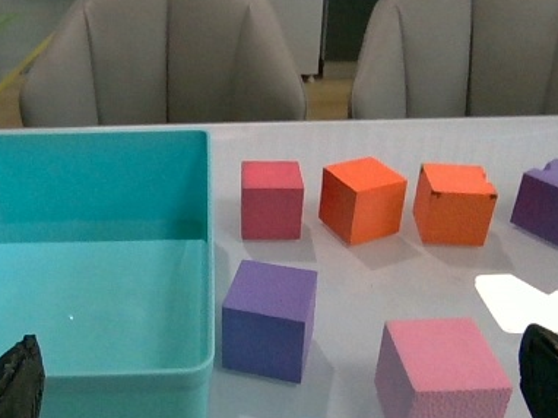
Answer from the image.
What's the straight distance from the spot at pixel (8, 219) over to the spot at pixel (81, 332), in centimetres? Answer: 19.2 cm.
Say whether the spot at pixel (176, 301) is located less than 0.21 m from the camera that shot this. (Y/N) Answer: N.
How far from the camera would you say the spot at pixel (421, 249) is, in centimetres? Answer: 58.8 cm.
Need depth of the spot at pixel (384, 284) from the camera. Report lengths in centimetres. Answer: 53.8 cm.
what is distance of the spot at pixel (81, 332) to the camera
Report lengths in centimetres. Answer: 45.5 cm.
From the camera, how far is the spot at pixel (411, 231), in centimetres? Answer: 61.6 cm.
